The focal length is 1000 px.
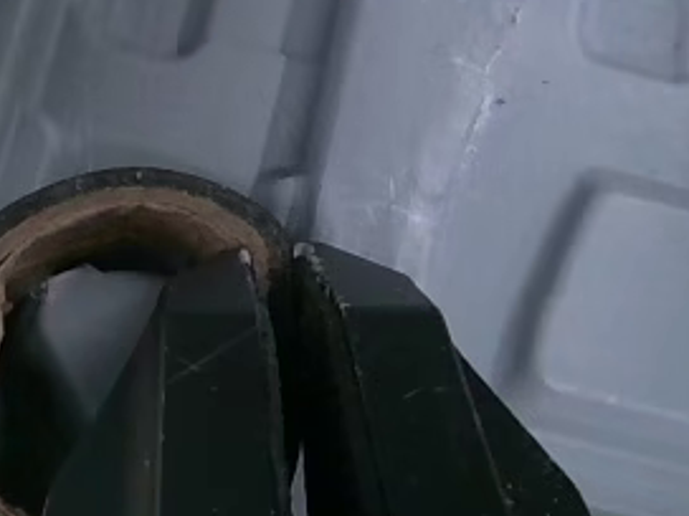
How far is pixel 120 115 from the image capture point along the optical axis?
114 millimetres

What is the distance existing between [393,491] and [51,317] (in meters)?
0.046

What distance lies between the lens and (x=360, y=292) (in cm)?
8.4

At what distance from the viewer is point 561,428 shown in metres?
0.119

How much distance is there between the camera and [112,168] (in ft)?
0.348

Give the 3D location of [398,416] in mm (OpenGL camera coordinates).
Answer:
(3, -11, -69)

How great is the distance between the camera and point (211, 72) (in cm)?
11.9

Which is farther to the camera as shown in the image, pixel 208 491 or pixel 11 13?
pixel 11 13

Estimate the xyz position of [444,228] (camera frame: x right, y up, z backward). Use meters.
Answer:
(0.011, 0.004, -0.122)

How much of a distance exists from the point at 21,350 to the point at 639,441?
0.071 meters

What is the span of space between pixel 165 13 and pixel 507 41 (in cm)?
4.4

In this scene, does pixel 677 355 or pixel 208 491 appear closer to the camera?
pixel 208 491

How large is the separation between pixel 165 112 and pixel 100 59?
0.010 metres

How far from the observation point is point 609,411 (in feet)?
0.397

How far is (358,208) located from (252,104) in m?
0.018

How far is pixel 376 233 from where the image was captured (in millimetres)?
118

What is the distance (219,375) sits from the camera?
2.76 inches

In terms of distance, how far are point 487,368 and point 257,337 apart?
5.0 centimetres

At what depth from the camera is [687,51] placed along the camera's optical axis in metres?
0.137

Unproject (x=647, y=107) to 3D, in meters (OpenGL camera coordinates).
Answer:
(0.038, 0.019, -0.134)
